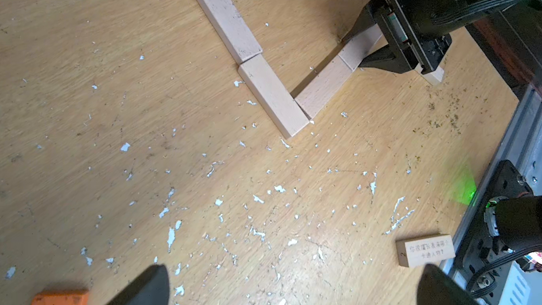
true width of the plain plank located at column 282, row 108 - 3.1 centimeters
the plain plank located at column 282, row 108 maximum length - 9.0 centimeters
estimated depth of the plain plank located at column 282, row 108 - 28.5 centimeters
